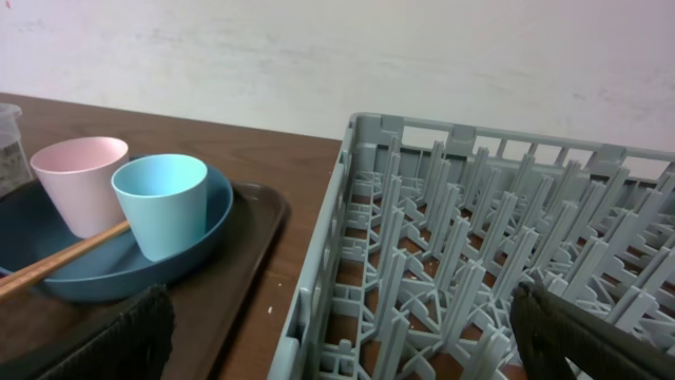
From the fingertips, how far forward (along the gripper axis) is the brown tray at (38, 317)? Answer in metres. 0.126 m.
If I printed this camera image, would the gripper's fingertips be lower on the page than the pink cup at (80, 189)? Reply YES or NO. YES.
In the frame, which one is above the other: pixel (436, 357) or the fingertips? The fingertips.
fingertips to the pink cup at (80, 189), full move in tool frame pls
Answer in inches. Left: 8.7 in, down: 2.1 in, forward: 7.7 in.
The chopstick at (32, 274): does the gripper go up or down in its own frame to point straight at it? Down.
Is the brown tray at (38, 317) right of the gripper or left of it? Left.
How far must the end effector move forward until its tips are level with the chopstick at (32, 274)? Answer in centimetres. 11.0 cm.
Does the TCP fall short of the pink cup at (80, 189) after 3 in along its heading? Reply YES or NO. YES.
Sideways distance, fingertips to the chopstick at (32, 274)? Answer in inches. Left: 8.0 in.
